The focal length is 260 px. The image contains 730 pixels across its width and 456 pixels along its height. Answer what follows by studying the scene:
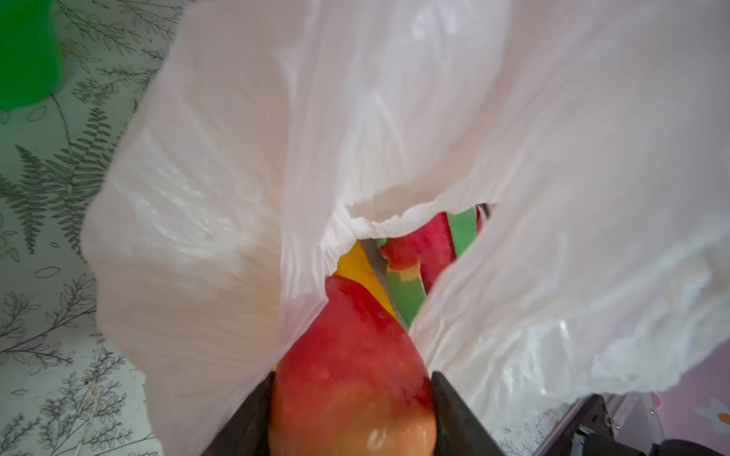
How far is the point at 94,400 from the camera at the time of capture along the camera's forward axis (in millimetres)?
150

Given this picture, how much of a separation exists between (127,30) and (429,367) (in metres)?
0.286

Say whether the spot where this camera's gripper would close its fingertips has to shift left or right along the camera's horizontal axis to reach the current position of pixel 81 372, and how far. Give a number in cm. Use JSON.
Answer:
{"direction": "left", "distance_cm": 16.0}

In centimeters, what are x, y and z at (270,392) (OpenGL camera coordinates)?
(-2.7, -4.6, -8.2)

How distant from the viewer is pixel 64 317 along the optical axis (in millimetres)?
149

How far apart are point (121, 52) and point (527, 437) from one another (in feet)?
1.792

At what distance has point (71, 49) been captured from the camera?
17.0cm

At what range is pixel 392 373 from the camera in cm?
7.7

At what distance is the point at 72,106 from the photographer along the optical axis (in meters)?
0.165

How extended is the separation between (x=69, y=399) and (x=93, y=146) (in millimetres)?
145

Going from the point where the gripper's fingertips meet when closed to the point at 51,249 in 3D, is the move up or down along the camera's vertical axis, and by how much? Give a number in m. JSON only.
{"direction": "up", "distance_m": 0.046}

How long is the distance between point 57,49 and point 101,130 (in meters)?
0.048

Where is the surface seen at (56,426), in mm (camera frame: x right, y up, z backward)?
(-167, -98, -142)

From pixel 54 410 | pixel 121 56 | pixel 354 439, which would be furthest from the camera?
pixel 121 56

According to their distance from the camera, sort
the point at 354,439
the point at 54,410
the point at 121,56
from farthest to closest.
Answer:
the point at 121,56 > the point at 54,410 > the point at 354,439

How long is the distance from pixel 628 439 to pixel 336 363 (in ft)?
2.141

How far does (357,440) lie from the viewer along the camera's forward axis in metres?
0.066

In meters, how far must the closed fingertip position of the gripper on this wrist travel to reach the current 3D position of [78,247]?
0.185

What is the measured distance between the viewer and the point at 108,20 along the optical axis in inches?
7.16

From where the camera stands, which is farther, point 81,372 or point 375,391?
point 81,372

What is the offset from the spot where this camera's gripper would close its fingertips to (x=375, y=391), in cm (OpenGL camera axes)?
(0.7, 1.1, 2.2)

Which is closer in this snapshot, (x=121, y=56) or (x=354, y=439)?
(x=354, y=439)

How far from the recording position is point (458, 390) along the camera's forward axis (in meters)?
0.117

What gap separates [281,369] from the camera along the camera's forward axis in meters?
0.084

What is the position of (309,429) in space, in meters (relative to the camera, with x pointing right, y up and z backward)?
(-0.012, -0.047, -0.067)
